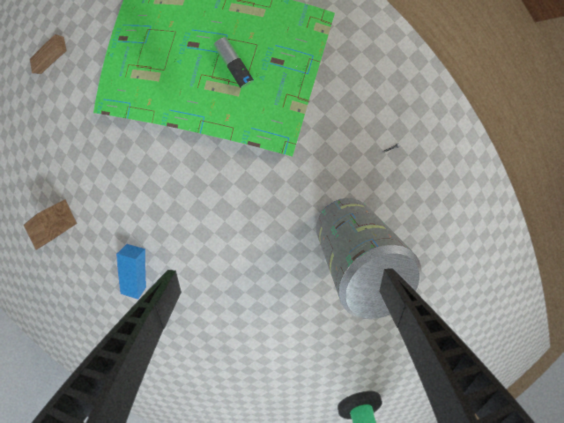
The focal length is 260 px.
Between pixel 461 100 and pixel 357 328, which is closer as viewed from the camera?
pixel 461 100

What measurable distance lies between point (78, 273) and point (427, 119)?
0.506 metres

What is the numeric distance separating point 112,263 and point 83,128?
0.179m

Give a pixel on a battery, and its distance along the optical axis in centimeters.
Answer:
(233,62), 20.3 centimeters

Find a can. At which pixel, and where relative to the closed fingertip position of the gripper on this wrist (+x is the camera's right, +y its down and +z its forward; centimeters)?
[362, 256], offset (5.5, -0.7, 4.0)

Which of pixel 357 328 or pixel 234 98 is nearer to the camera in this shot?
pixel 234 98

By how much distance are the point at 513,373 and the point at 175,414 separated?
93.8cm

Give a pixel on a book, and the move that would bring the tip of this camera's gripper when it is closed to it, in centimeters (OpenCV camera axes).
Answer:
(195, 80), offset (-8.1, -16.0, 9.0)

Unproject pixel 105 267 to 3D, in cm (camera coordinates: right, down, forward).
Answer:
(-24.2, 7.7, 30.2)

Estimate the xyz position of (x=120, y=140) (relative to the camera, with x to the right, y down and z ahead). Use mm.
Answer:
(-180, -79, 250)

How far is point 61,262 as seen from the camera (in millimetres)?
299

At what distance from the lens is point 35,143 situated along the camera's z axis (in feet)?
0.789

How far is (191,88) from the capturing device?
22.2 centimetres

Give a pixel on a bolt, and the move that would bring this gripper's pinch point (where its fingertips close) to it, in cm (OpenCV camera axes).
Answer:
(390, 148), offset (11.6, -10.3, 13.0)

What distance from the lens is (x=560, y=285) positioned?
3.954 feet

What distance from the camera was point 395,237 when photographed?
184 millimetres

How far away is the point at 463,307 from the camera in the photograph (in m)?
0.347

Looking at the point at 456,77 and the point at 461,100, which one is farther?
the point at 456,77

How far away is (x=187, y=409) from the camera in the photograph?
420mm

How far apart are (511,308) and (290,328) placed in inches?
17.76

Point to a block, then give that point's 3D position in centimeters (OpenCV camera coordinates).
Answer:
[131,270], at (-17.7, 7.0, 27.2)

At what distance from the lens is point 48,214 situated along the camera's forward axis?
23.2 centimetres
